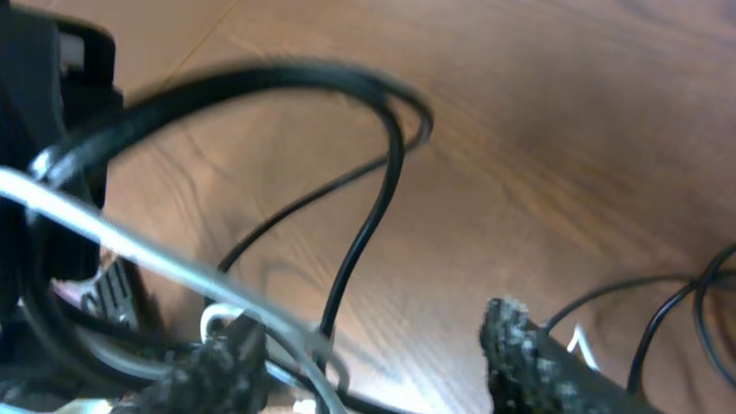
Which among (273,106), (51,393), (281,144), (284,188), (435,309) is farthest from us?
(273,106)

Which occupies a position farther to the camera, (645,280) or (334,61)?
(334,61)

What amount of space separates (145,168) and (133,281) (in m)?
0.239

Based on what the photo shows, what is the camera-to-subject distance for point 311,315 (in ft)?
1.291

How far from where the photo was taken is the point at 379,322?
0.356 m

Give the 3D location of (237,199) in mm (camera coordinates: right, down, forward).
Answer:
(-180, -10, 528)

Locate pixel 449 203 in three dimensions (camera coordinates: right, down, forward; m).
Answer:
(0.080, -0.003, 0.374)

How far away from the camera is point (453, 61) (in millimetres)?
449

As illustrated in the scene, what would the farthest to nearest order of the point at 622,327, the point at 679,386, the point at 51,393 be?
the point at 51,393 > the point at 622,327 > the point at 679,386

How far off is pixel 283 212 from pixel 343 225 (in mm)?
93

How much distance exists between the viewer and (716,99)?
0.303m

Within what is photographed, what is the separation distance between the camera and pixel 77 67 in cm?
12.9

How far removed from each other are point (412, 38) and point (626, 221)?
34.3cm

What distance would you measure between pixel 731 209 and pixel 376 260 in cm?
27.7

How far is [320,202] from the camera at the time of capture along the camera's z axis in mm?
453

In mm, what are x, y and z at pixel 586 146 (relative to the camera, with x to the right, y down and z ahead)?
(192, -53, 334)

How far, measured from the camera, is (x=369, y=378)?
0.338m

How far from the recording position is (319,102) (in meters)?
0.536

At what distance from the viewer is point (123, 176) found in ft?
2.372

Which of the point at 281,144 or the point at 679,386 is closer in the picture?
the point at 679,386

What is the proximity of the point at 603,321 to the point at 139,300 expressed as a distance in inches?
21.97

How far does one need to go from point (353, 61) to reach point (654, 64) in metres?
0.349
